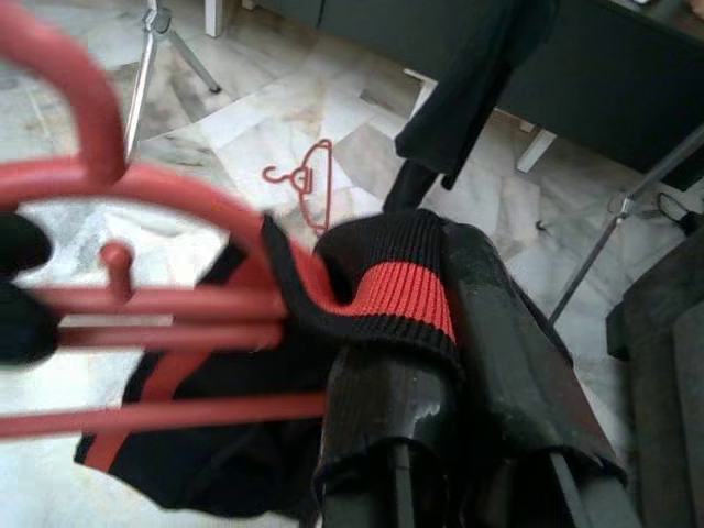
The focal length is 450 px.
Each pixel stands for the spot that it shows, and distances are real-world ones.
### Q: distance between point (54, 117) and point (13, 89)? Roughly is fine.
0.13m

### Depth to point (303, 120), please. Roughly is fine.
1.26m

### How far is point (605, 281) from me, looking through this camera? Roughly is fine.
1.22m

### What's the distance from my viewpoint to point (149, 232)? Roughly is fine.
0.96m

### How far is point (340, 162) from me, looking through this camera? Roughly is fine.
1.21m

### What's the depth to point (13, 89)? Roughly is fine.
1.08m

### What's the depth of point (54, 117) in this frame? Roughly is fine.
1.06m

